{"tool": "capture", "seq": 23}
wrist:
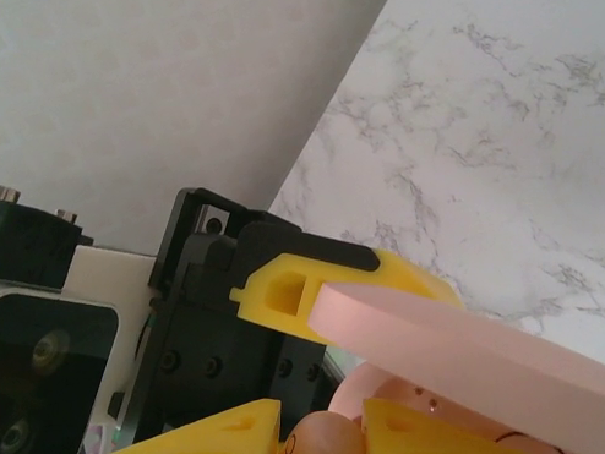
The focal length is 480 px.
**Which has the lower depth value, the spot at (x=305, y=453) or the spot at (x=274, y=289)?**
spot at (x=305, y=453)

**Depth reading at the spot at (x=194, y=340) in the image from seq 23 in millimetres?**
140

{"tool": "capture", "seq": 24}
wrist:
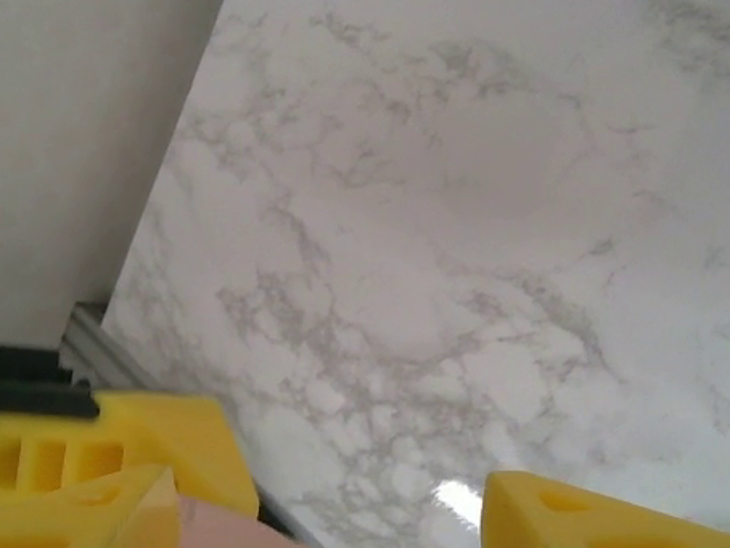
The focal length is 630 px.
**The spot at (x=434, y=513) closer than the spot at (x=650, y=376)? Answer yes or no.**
No.

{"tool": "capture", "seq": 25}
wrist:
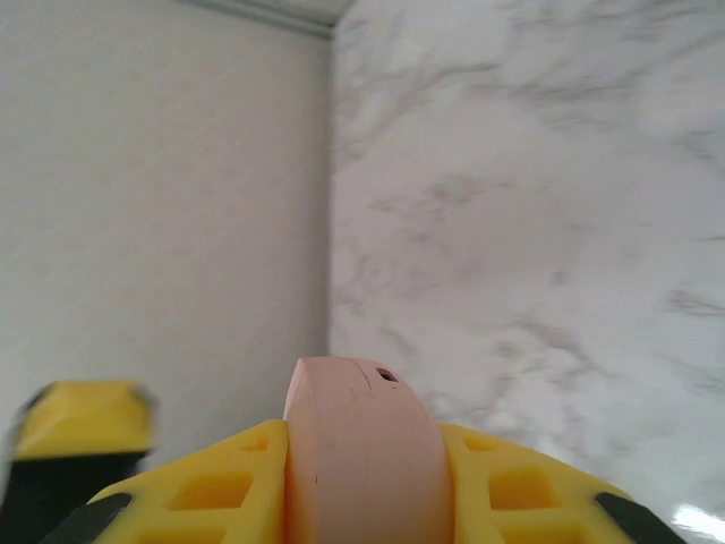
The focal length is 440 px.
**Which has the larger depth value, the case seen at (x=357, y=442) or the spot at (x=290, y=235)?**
spot at (x=290, y=235)

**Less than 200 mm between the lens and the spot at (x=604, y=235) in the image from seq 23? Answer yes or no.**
No.

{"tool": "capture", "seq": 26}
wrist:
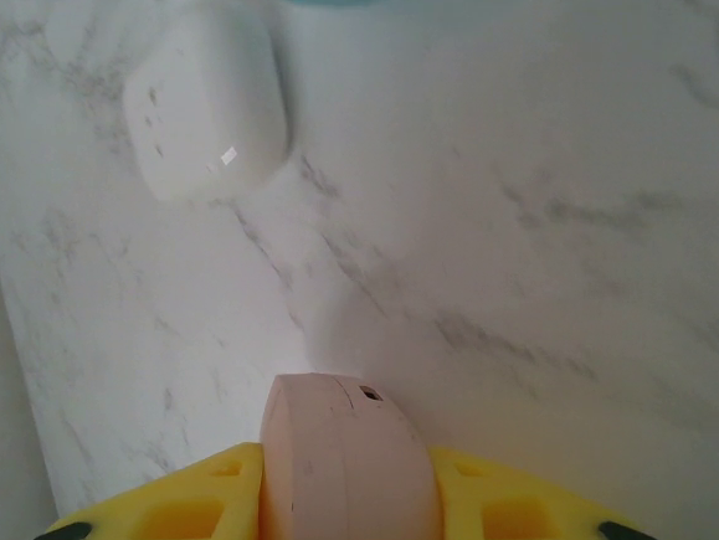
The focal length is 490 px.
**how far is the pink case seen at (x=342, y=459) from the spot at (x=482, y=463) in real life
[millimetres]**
28

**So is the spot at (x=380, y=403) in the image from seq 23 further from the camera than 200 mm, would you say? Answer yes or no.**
No.

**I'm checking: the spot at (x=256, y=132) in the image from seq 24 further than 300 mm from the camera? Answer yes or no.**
Yes.

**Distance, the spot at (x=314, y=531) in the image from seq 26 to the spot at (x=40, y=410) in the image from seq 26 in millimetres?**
578

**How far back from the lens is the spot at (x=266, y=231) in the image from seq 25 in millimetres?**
764

